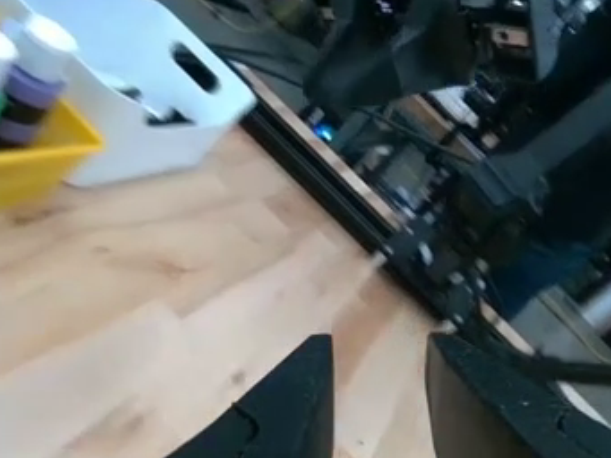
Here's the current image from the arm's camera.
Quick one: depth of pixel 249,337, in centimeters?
40.7 cm, roughly.
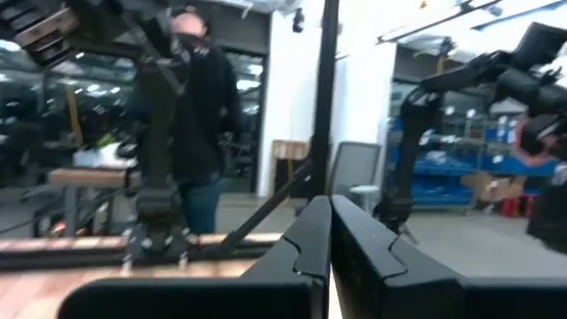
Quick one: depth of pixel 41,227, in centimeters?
225.0 cm, roughly.
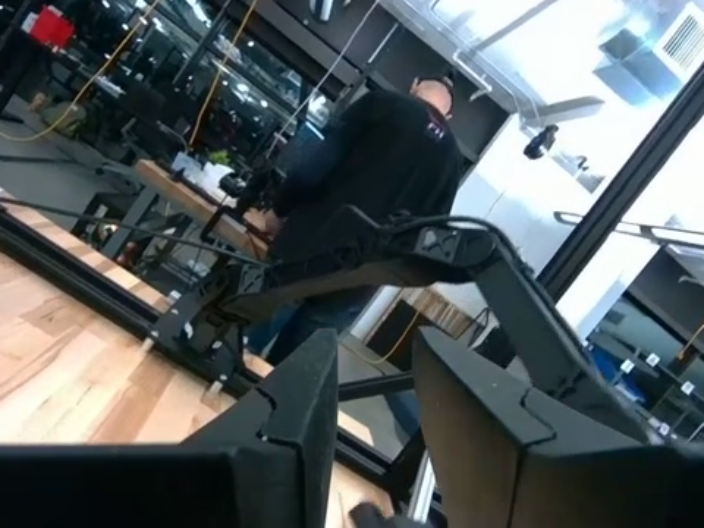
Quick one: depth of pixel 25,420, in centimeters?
38.8 cm, roughly.
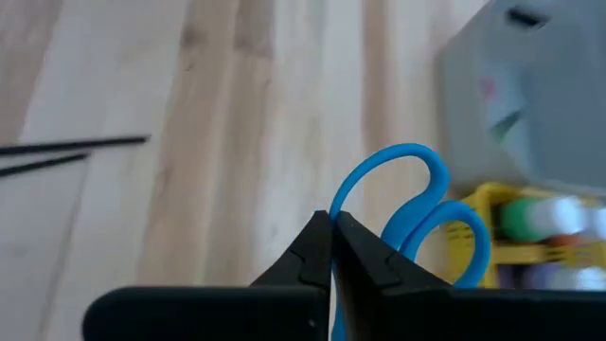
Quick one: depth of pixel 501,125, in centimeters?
35.8 cm, roughly.
